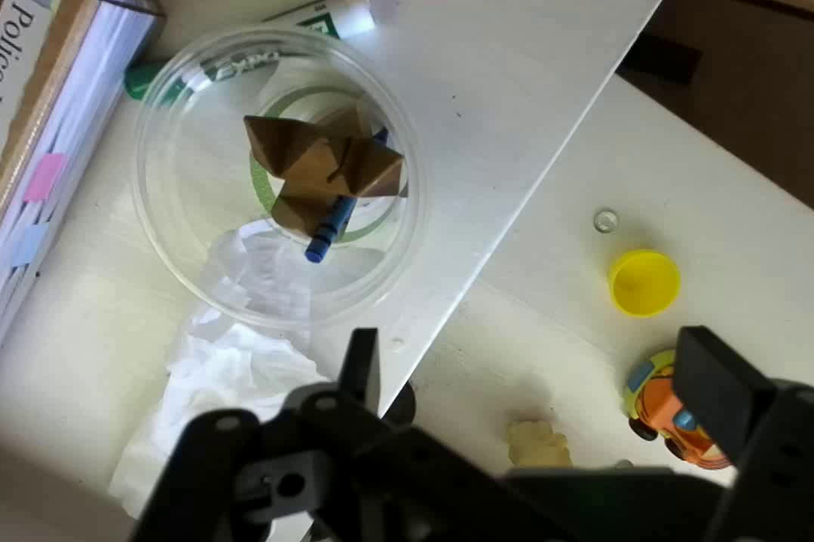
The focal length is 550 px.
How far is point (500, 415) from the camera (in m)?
0.570
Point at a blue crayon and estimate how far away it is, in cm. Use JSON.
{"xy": [329, 231], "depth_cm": 23.6}
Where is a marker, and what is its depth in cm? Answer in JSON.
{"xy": [329, 21], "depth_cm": 25.5}
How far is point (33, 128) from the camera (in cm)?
23.5
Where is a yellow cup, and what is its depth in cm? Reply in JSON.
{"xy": [644, 284], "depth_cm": 51.6}
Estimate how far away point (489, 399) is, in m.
0.566
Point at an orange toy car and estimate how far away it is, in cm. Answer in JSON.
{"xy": [665, 418], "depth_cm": 50.0}
